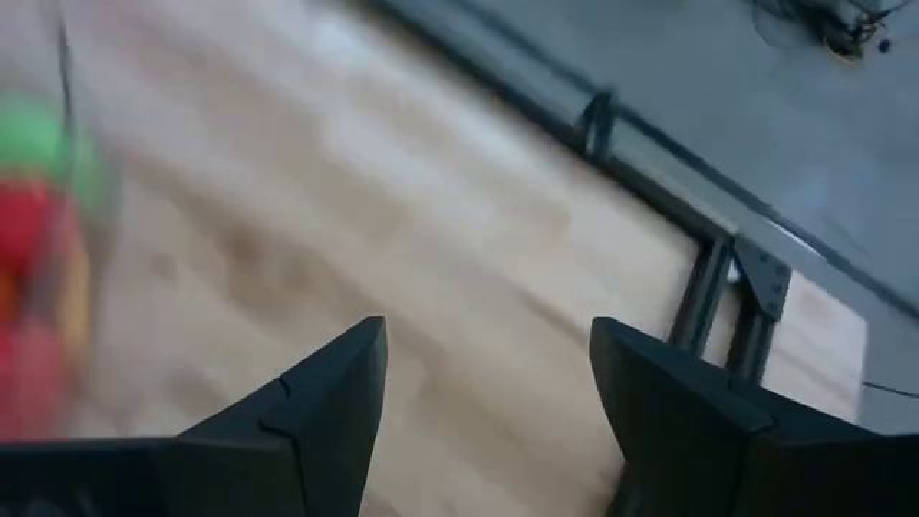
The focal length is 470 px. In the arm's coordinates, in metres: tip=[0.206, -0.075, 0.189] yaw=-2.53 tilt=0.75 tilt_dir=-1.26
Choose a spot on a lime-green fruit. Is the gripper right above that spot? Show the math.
Lime-green fruit: pixel (36, 150)
Where the gripper would land: (388, 392)
Error right in the image ≈ -0.229 m
Error up in the image ≈ 0.141 m
Image right, in the arm's axes = (cos(yaw), sin(yaw)) = (cos(-2.53), sin(-2.53)) = (-0.819, -0.574)
Image up, in the arm's axes = (-sin(yaw), cos(yaw)) = (0.574, -0.819)
Move = error right × image right + error up × image up = -0.229 × (-0.819, -0.574) + 0.141 × (0.574, -0.819) = (0.268, 0.016) m
New position = tip + move = (0.206, -0.075) + (0.268, 0.016) = (0.474, -0.059) m
Distance to move = √(0.268² + 0.016²) = 0.268 m
Lined up (within 0.02 m)? 0.268 ≥ 0.02, so no
